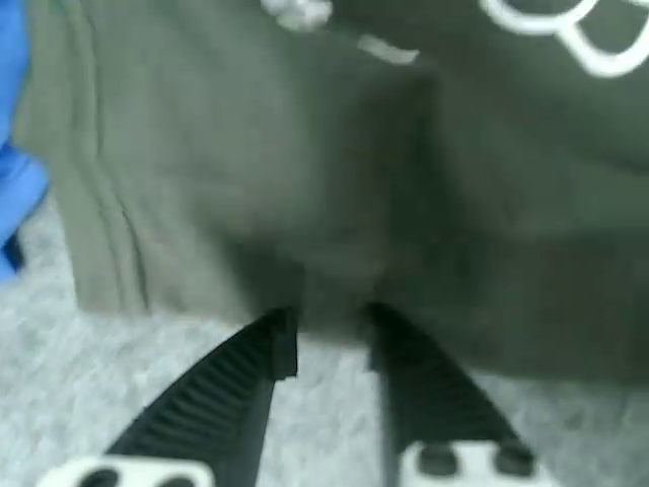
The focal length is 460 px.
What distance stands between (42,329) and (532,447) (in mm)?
155

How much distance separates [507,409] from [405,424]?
0.065m

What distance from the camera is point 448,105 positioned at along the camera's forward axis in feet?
0.385

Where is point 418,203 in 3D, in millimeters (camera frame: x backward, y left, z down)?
(-123, -26, -11)

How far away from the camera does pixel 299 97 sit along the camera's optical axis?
0.118 m

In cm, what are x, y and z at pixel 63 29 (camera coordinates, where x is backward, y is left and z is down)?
(-11.9, 6.7, -5.6)

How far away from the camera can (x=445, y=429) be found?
0.084 m

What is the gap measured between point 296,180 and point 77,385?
9.8 centimetres

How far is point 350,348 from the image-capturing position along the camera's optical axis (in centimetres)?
13.7

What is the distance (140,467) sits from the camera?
0.073 meters

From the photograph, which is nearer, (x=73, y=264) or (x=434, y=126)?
(x=434, y=126)

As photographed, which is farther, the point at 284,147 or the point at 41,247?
the point at 41,247

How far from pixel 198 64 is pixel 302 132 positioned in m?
0.032

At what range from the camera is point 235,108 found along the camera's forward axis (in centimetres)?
12.0

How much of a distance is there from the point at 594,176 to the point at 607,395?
6.5cm

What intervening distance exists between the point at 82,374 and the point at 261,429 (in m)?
0.075

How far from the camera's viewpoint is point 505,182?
118 millimetres

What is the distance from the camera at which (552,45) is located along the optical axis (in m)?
0.111

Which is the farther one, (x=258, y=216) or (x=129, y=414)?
(x=129, y=414)

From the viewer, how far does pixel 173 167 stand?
0.125 meters

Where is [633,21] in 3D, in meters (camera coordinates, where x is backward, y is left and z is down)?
(-0.111, -0.076, -0.055)
